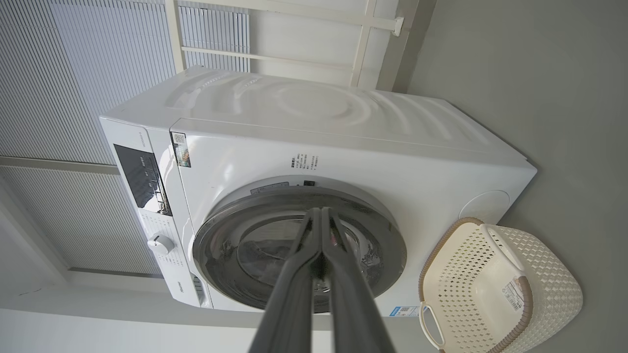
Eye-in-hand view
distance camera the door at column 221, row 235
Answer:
18.6 inches
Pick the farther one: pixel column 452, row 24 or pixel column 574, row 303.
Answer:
pixel column 452, row 24
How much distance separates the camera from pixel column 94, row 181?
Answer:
50.1 inches
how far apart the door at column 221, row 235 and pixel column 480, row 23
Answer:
33.8 inches
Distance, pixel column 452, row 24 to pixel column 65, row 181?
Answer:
76.0 inches
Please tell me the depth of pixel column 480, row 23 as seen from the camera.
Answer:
25.4 inches
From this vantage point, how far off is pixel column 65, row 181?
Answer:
49.8 inches
